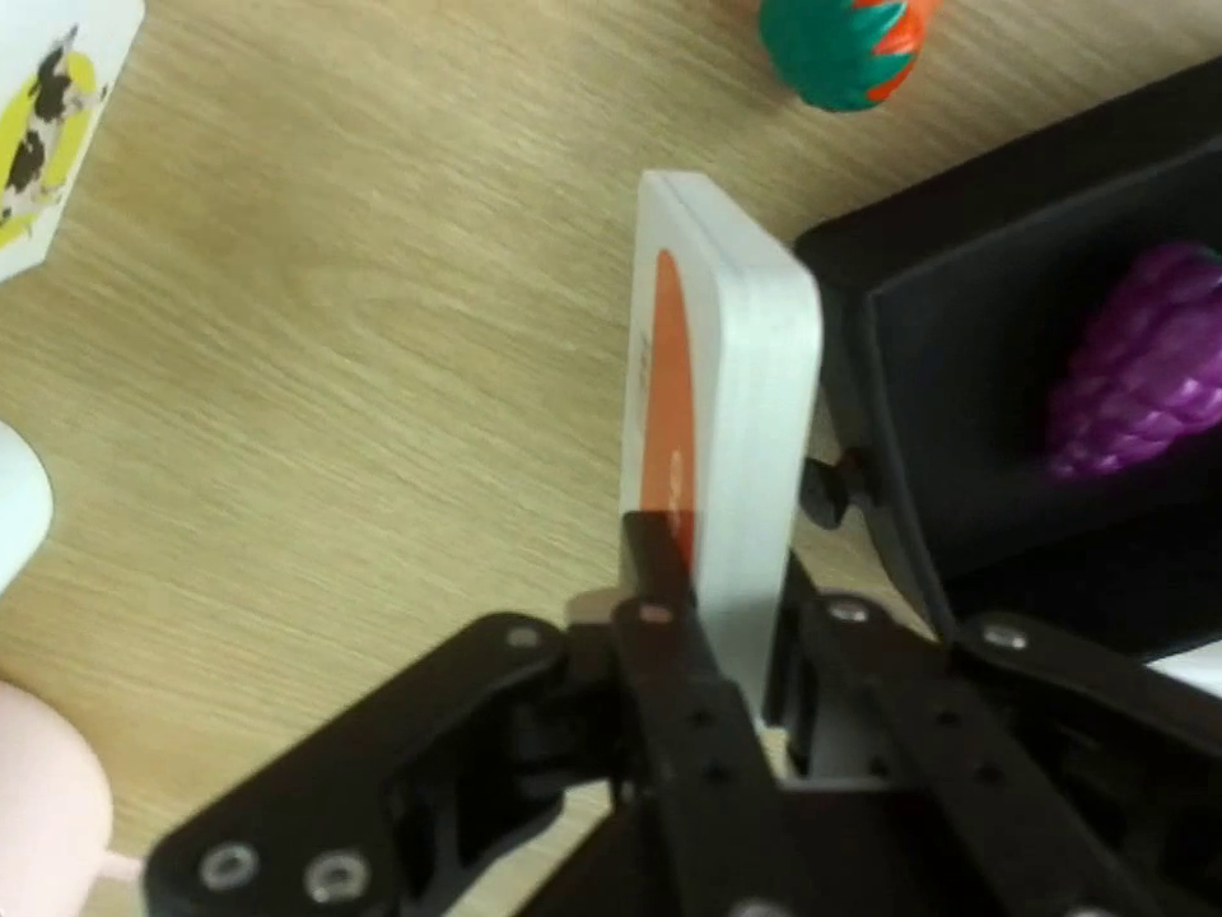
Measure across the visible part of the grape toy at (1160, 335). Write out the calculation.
Actual size ≈ 4.9 cm
Opposite edges: (1129, 273), (1208, 429)
Size in the image = √((1208 - 1129)² + (429 - 273)²) = 175 px
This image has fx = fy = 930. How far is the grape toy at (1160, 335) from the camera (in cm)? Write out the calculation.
Distance from the camera = focal length · actual size / size in the image = 930 · 4.9 / 175 = 26.0 cm
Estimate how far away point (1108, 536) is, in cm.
31.8
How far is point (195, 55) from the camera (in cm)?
27.2
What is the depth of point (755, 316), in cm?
12.1
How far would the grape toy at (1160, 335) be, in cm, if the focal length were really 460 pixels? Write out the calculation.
Distance from the camera = focal length · actual size / size in the image = 460 · 4.9 / 175 = 12.9 cm
